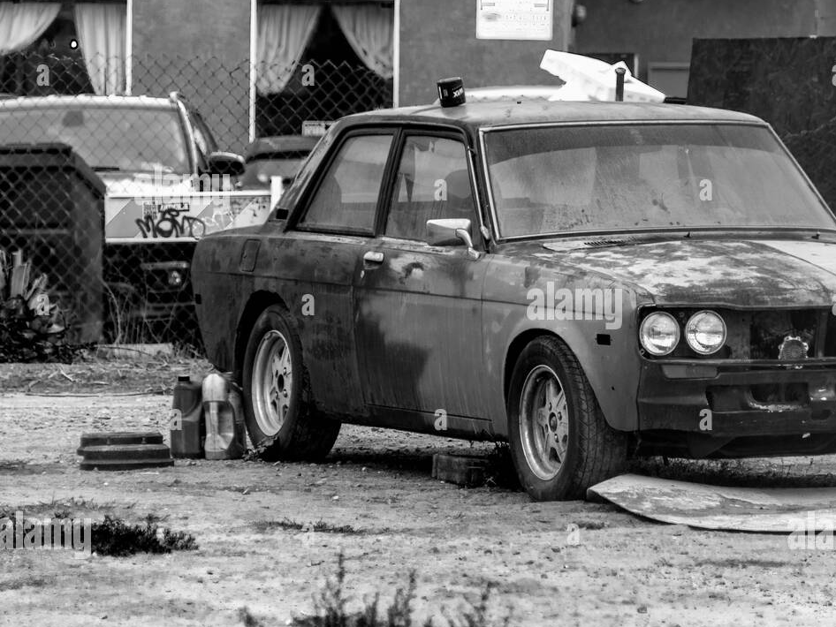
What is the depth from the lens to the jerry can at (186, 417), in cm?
1903.1
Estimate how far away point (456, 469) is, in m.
16.95
